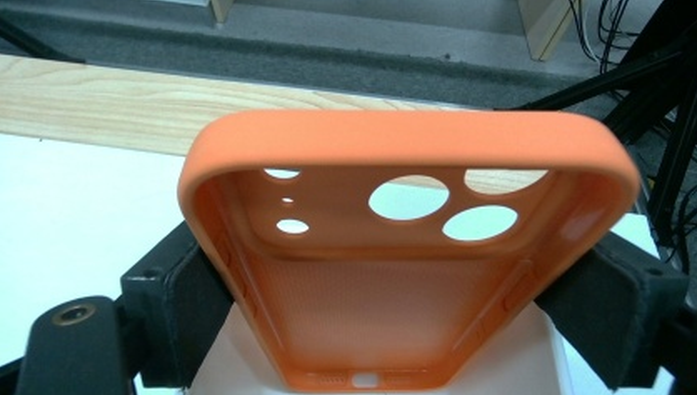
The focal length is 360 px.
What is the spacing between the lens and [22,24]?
130.0 cm

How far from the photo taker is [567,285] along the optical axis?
7.9 centimetres

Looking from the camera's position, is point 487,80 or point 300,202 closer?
point 300,202

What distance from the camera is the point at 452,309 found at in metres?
0.103

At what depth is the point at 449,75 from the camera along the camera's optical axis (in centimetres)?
125.4

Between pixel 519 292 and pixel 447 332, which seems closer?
pixel 519 292

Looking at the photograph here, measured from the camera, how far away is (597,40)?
1305 mm

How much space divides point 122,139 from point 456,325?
0.886 ft

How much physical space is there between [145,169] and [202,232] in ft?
0.661

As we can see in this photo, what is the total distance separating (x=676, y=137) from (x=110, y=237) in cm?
118.6

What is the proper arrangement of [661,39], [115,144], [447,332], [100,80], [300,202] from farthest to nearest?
[661,39] > [100,80] > [115,144] > [447,332] > [300,202]

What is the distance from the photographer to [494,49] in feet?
4.359

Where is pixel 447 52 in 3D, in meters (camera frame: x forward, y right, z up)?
(1.310, 0.361, 0.527)

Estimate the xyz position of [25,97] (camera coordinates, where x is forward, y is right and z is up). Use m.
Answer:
(0.288, -0.257, 0.080)

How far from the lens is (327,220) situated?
0.074m

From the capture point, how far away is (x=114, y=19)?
1324 millimetres

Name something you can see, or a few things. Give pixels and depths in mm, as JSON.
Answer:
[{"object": "white box", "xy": [516, 365], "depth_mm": 173}, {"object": "orange phone case", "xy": [406, 249], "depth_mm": 81}]

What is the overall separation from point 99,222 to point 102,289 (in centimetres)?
4.3
